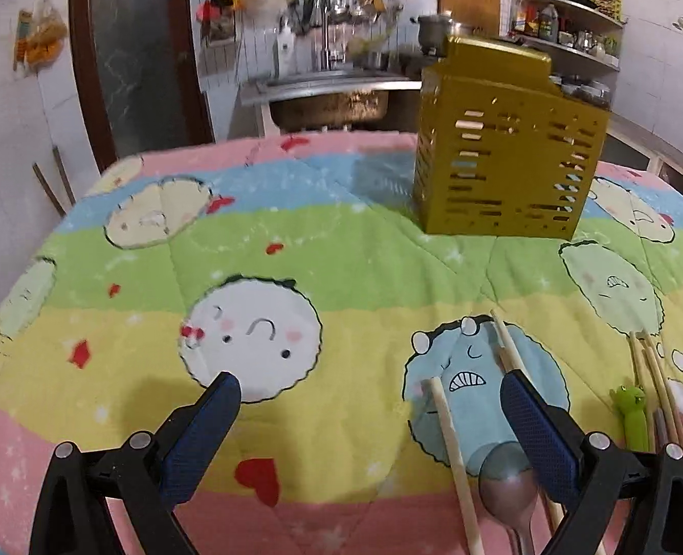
Query: Compare the depth of pixel (208,75) and pixel (219,235). Which is farther?
Result: Looks like pixel (208,75).
Query: Which is further off, pixel (333,541) or pixel (337,313)?
Result: Looks like pixel (337,313).
Query: Which of the two, pixel (395,167) or pixel (144,148), is further from the camera?
Result: Pixel (144,148).
Query: Please report the distance between the lens and pixel (536,147). I need it in m.
Result: Depth: 0.191m.
Query: What's the spatial distance between pixel (395,167) and pixel (337,313)? I need it in m.
Result: About 0.210m apart.
